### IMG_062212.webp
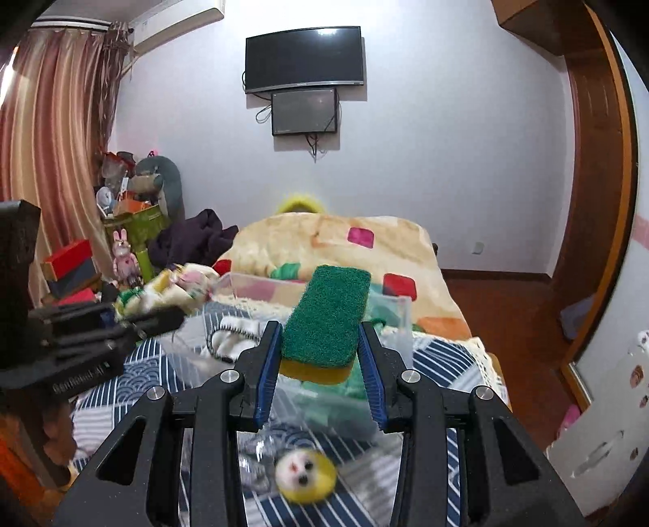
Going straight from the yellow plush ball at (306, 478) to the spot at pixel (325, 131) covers 4.9 feet.
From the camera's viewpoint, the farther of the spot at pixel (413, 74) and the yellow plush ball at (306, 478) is the spot at pixel (413, 74).
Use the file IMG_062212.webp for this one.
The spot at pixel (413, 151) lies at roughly 4.4 feet from the camera.
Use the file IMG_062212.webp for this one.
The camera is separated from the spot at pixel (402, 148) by 4.4 feet.
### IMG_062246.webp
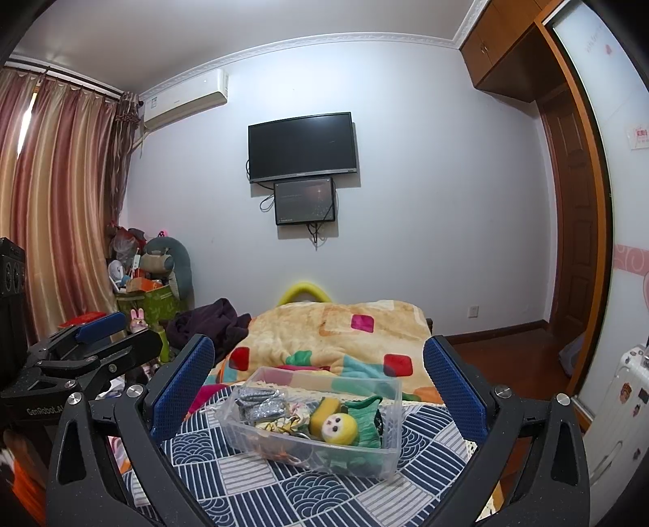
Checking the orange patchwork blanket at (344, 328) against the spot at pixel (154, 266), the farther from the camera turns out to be the spot at pixel (154, 266).
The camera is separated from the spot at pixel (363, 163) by 5.1 feet.
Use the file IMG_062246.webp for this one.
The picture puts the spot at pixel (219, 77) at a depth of 4.7 feet.
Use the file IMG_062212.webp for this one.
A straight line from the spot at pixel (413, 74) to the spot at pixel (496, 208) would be 3.5 feet long.
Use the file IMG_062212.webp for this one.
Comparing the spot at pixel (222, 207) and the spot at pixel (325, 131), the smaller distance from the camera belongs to the spot at pixel (325, 131).
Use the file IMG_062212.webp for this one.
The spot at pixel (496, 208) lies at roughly 4.5 feet from the camera.
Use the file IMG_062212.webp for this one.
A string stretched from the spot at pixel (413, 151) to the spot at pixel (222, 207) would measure 4.4 feet.
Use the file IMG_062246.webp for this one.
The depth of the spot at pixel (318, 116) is 4.8 feet.
